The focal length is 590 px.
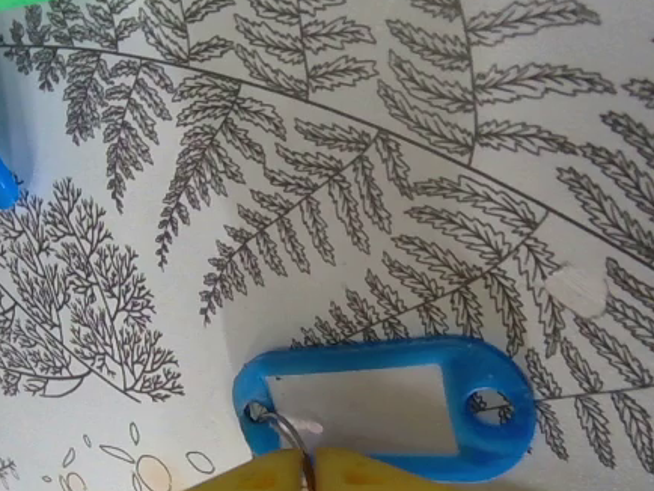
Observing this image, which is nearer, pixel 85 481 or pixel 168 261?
pixel 168 261

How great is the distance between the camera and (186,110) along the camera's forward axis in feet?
0.31

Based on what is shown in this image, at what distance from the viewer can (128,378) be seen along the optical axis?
11.4 centimetres

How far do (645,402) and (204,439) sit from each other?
0.07 m

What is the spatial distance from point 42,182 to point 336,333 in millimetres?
65

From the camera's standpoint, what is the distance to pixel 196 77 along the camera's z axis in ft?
0.30

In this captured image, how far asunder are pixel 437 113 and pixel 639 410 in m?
0.05

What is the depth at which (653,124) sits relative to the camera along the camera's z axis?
6.8cm

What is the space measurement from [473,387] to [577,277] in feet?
0.07

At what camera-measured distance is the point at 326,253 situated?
3.51 inches

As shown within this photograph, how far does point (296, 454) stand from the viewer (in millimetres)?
86

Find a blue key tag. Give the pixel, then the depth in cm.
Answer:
(382, 405), 9.0 cm

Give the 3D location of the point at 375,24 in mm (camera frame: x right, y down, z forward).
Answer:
(6, -29, 78)

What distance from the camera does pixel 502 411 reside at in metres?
0.08

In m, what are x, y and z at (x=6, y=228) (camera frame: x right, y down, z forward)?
(-0.067, -0.004, 0.119)

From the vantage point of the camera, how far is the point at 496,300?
80 millimetres

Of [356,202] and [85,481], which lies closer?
[356,202]

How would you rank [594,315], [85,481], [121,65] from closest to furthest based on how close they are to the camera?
[594,315]
[121,65]
[85,481]
